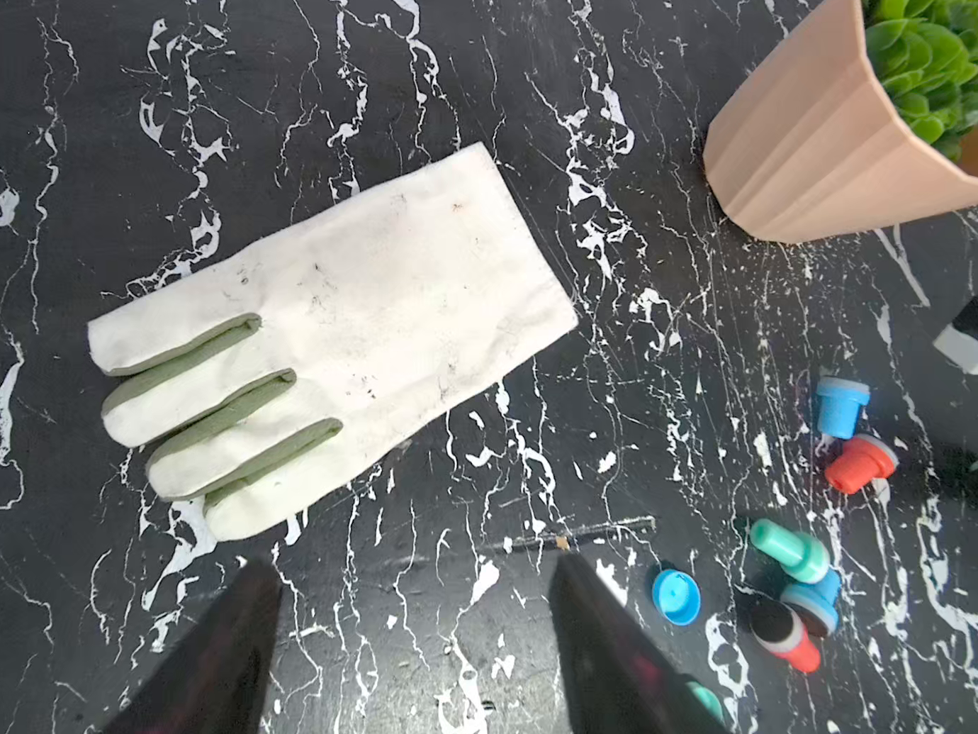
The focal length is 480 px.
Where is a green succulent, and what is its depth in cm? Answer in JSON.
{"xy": [933, 46], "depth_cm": 23.1}
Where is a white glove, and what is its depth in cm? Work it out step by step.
Position in the image: (380, 309)
Edges: (139, 445), (535, 246)
Span in the image = √((535 - 139)² + (445 - 246)²) = 443 px
Real span ≈ 24.7 cm
Distance = focal length · real span / span in the image = 480 · 24.7 / 443 = 26.8 cm
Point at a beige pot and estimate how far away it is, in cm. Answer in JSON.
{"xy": [815, 158], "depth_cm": 26.0}
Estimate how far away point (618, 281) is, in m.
0.32
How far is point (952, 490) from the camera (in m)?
0.33
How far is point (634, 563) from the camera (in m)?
0.28
